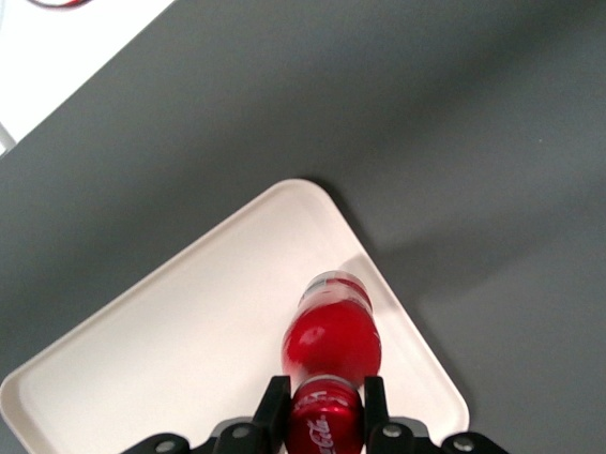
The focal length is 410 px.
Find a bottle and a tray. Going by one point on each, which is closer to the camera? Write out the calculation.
Bottle: at (332, 342), depth ≈ 17.4 cm
Tray: at (177, 358), depth ≈ 36.5 cm
Depths: 17.4 < 36.5
Answer: bottle
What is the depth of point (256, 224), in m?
0.342
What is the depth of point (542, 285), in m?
0.334
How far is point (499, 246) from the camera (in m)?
0.332
